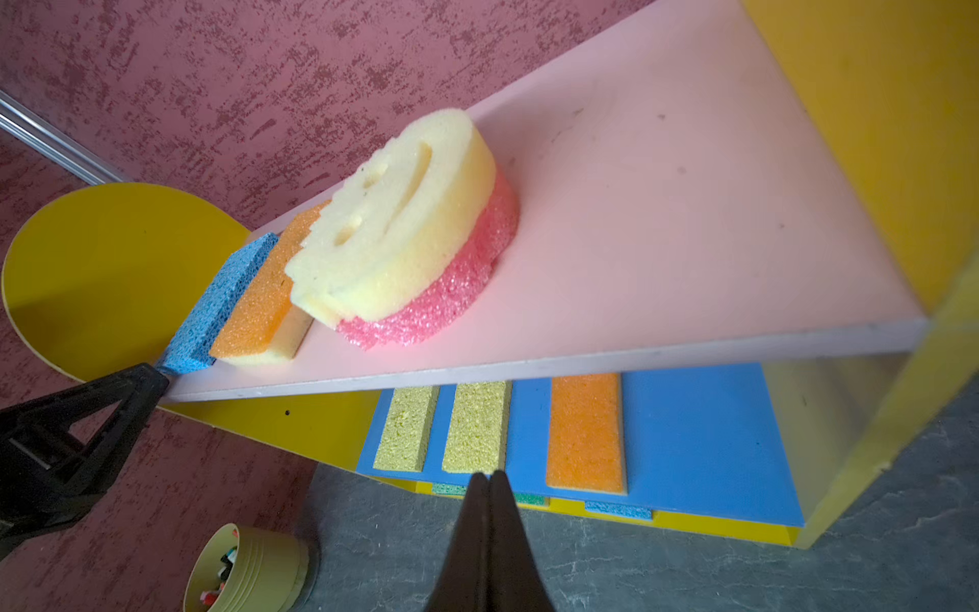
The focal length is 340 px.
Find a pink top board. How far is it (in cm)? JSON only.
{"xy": [698, 249], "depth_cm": 9.9}
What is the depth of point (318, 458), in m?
0.455
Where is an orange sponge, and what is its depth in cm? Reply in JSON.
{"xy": [586, 455], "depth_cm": 31.7}
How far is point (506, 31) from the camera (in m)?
0.334
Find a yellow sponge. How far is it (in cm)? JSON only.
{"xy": [481, 411], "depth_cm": 41.1}
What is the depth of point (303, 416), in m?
0.446
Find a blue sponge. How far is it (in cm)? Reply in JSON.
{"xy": [185, 358], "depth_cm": 24.7}
